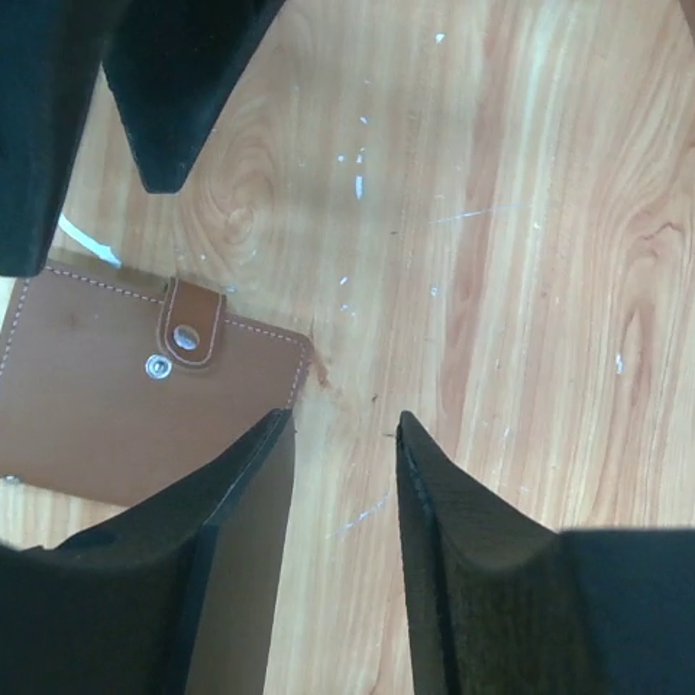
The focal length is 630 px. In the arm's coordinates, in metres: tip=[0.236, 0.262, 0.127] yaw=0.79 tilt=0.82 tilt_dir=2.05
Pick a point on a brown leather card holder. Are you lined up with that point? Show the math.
Brown leather card holder: at (133, 380)
Spot straight below the gripper: (273, 374)
Gap right in the image: about -0.050 m
Gap up in the image: about -0.001 m
Image right, in the arm's axes = (cos(yaw), sin(yaw)) = (cos(0.79), sin(0.79)) = (0.704, 0.710)
Image up, in the arm's axes = (-sin(yaw), cos(yaw)) = (-0.710, 0.704)
Move = gap right * image right + gap up * image up = -0.050 * (0.704, 0.710) + (-0.001) * (-0.710, 0.704) = (-0.034, -0.036) m
Target = tip + move = (0.236, 0.262) + (-0.034, -0.036) = (0.202, 0.226) m
Length of the move = sqrt((-0.034)^2 + (-0.036)^2) = 0.050 m
Lined up (within 0.02 m)? 0.050 >= 0.02, so no
